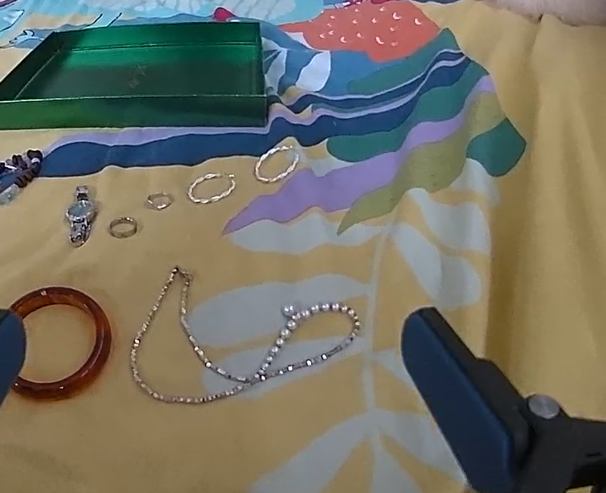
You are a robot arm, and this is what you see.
Input: 10 centimetres: is point (86,486) farther than that from the camera? Return JSON.
Output: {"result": true}
Input: 50 centimetres: is point (56,4) farther than that from the camera? Return JSON.
Output: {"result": true}
Input: 20 centimetres: is point (469,307) farther than that from the camera? Return JSON.
Output: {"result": true}
Input: 50 centimetres: is point (388,245) farther than that from the camera? Return JSON.
Output: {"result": false}
Input: 50 centimetres: is point (79,217) farther than that from the camera? Return JSON.
Output: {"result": false}
Input: 42 centimetres: is point (90,410) farther than that from the camera? Return JSON.
Output: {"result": false}
Input: What's the distance to point (585,12) from the camera position in centimeters? Return JSON.
Output: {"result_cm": 38.2}
